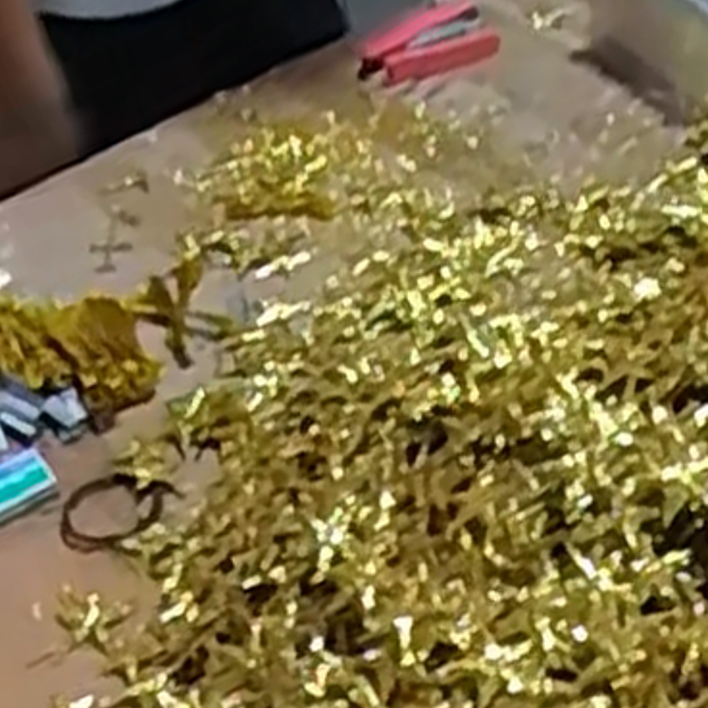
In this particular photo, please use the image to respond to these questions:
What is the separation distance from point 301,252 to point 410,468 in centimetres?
32.7

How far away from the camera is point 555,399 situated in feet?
2.043

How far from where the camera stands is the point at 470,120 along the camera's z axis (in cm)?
103.1

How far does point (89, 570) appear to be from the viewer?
2.555 feet

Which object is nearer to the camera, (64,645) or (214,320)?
(64,645)

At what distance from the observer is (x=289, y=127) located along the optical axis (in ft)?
3.420

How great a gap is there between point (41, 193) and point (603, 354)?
0.505 meters

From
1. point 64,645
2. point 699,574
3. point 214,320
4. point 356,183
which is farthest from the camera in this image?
point 356,183

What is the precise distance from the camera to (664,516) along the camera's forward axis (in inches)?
23.30

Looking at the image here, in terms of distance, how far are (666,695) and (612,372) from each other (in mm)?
140

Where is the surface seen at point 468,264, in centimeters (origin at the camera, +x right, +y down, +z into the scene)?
(7.0, -5.4, 91.1)

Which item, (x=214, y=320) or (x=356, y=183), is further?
(x=356, y=183)

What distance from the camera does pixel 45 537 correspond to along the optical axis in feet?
2.644

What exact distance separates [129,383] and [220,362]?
5.4cm

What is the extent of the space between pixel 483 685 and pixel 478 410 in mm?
123

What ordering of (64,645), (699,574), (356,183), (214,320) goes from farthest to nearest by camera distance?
(356,183), (214,320), (64,645), (699,574)

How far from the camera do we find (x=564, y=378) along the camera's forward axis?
0.632 metres

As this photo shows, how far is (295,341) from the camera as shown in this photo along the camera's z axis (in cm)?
88.6

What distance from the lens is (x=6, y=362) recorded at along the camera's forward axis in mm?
877

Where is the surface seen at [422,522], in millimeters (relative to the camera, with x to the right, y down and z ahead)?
(29, 72, 631)

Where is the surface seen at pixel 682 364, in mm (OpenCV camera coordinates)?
(139, 4, 630)

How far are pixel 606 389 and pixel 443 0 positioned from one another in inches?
21.17
